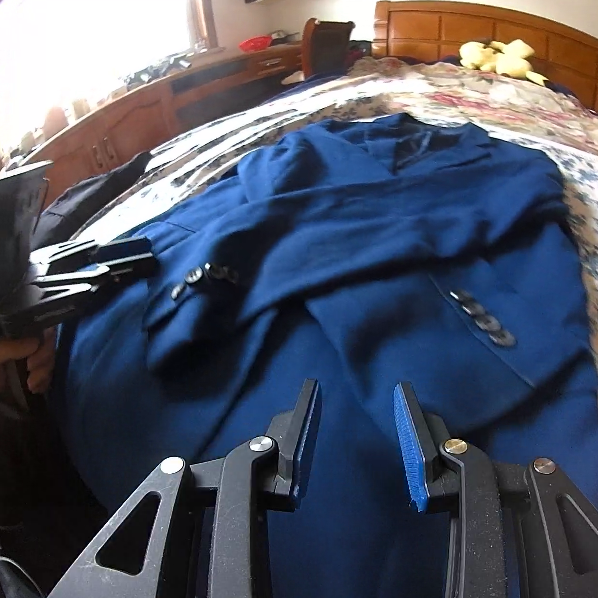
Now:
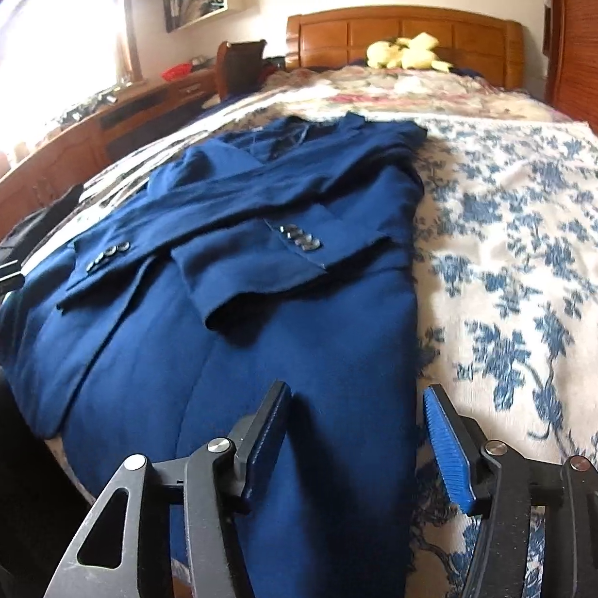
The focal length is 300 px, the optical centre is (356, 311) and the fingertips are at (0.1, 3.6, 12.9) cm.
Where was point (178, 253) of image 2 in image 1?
[323, 312]
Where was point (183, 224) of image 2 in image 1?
[315, 258]
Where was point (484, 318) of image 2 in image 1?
out of view
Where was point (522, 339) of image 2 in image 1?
out of view
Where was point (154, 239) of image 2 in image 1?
[275, 274]
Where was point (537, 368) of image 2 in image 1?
out of view
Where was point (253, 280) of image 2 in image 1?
[452, 393]
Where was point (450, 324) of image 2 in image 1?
out of view
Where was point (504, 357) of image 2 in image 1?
out of view
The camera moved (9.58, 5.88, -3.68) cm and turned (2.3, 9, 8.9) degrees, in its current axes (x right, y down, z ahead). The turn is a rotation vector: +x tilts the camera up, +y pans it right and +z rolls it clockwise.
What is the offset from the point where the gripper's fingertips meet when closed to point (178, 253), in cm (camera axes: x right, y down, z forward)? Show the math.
Same point in image 1: (323, 312)
Lens distortion: too large to triangulate
Estimated depth ≈ 20.3 cm
Right of the camera ≈ -14.1 cm
Down from the camera ≈ -4.6 cm
Offset = (right, down, depth) - fingertips = (-14.1, -4.6, 20.3) - (0.1, 3.6, 12.9) = (-14.2, -8.2, 7.4) cm
Between the fingers? no
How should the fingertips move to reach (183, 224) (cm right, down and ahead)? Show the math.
Same point in image 1: (315, 258)
Lens distortion: too large to triangulate
Estimated depth ≈ 23.4 cm
Right of the camera ≈ -16.0 cm
Down from the camera ≈ -8.0 cm
Offset = (right, down, depth) - fingertips = (-16.0, -8.0, 23.4) - (0.1, 3.6, 12.9) = (-16.1, -11.6, 10.5) cm
Between the fingers? no
